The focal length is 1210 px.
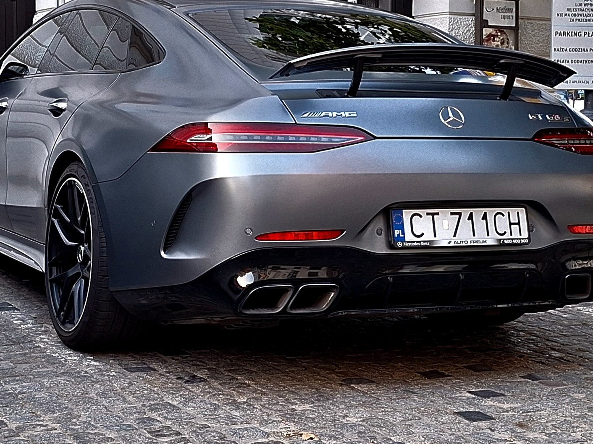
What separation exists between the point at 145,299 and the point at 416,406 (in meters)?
1.05

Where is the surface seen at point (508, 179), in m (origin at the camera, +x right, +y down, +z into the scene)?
(0.76, -0.15, 4.37)

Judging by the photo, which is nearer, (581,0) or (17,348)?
(17,348)

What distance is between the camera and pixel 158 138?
435 centimetres

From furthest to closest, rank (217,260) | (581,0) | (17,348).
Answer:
(581,0) → (17,348) → (217,260)

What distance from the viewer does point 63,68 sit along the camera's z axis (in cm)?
557

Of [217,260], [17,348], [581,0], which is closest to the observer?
[217,260]

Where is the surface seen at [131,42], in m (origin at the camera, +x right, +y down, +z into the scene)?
(-0.69, -0.76, 5.05)

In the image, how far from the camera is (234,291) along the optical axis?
13.7 feet

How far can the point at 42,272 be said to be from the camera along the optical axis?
5.56m

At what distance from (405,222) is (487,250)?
335mm

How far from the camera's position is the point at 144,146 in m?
4.41

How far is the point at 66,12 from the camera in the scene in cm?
591

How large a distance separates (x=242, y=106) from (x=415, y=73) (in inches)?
29.1

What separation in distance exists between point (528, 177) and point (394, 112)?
21.5 inches

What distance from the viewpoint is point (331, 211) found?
4.15 meters

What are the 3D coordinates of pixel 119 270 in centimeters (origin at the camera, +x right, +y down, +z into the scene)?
(-66, 18, 451)

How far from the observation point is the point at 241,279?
13.6ft

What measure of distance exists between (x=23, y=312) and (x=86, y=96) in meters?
1.27

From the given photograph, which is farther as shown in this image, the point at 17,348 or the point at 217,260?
the point at 17,348

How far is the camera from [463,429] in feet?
13.0

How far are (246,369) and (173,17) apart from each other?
1439mm
